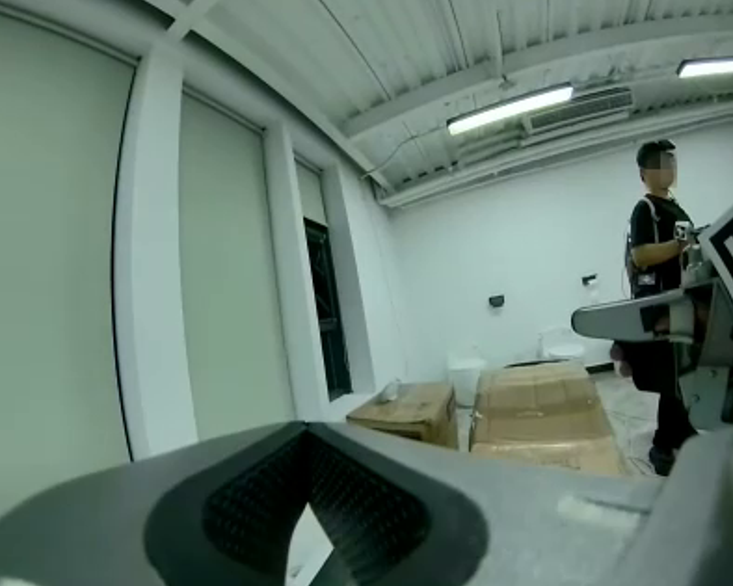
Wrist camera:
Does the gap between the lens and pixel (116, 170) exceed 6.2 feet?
No
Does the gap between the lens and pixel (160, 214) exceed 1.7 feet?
Yes
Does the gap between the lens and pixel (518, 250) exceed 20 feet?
No
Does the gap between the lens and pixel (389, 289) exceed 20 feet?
No
